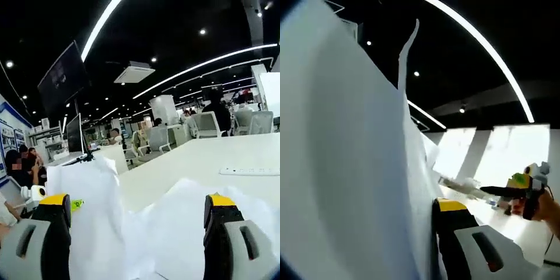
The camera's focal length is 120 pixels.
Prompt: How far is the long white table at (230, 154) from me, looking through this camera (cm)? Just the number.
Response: 47.2

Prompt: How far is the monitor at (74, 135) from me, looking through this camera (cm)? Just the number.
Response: 74.3

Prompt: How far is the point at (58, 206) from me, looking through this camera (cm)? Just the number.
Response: 7.0

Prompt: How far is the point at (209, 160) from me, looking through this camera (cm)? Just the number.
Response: 51.0

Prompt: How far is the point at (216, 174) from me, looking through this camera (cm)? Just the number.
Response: 36.7

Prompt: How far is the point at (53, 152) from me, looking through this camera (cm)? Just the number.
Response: 396.5

